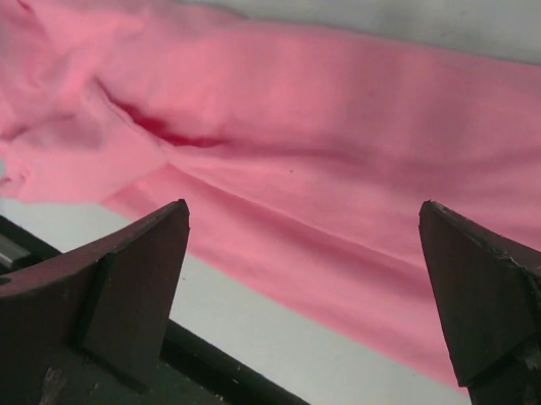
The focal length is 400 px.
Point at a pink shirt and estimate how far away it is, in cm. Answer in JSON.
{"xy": [333, 119], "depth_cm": 25.6}
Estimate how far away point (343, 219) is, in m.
0.26
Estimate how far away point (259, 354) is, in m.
0.31
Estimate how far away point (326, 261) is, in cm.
27.1
